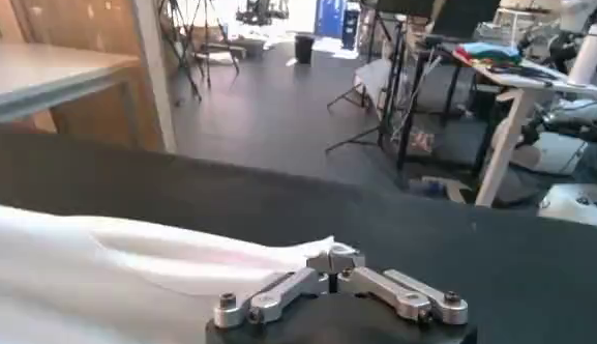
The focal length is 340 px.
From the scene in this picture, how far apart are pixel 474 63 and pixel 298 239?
56.00 inches

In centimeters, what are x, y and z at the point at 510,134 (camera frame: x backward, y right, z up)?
(-139.4, 90.5, 16.1)

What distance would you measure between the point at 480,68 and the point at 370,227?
1.27 metres

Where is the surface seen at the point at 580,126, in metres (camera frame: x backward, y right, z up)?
(-1.071, 0.940, 0.150)

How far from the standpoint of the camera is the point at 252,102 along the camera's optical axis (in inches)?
132.49

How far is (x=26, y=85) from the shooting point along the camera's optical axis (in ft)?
2.61

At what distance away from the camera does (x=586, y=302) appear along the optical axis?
0.32 m

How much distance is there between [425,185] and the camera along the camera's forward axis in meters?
2.02

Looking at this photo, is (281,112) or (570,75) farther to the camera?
(281,112)

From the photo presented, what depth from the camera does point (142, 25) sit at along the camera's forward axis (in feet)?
3.08

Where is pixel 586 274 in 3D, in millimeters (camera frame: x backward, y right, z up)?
(-351, 317, -112)

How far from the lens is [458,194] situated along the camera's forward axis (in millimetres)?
1955

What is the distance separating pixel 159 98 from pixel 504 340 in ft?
3.45

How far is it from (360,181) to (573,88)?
1.16m

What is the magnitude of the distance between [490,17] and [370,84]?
57.68 inches

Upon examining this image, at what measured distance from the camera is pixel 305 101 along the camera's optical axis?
11.345ft

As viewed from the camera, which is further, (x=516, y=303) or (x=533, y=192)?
(x=533, y=192)

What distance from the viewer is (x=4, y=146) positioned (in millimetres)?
532

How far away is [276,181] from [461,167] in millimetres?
2135

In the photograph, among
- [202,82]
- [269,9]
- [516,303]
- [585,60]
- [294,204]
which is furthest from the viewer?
[269,9]

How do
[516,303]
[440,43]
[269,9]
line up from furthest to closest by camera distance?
1. [269,9]
2. [440,43]
3. [516,303]

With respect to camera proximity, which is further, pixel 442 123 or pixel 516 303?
pixel 442 123

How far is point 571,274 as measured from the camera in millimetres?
350
